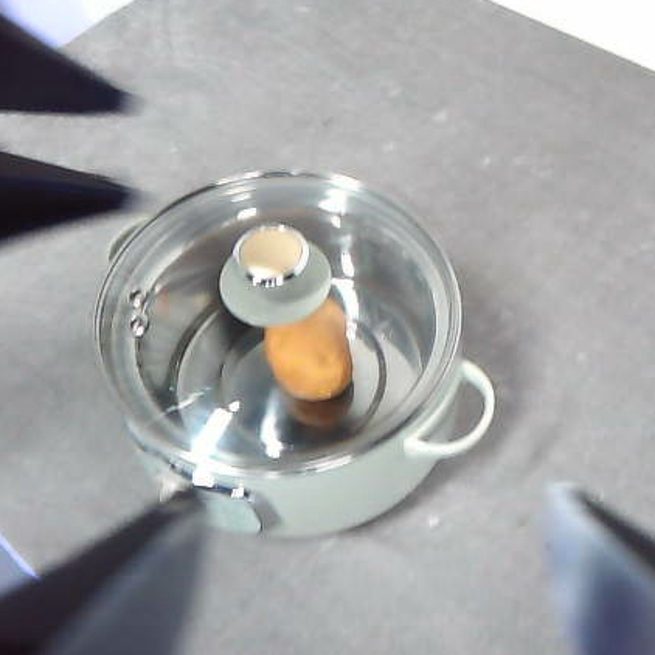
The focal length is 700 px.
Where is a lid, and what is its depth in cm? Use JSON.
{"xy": [204, 402], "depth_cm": 54.6}
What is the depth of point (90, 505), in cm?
54.6
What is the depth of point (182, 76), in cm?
80.9
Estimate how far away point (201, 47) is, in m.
0.836
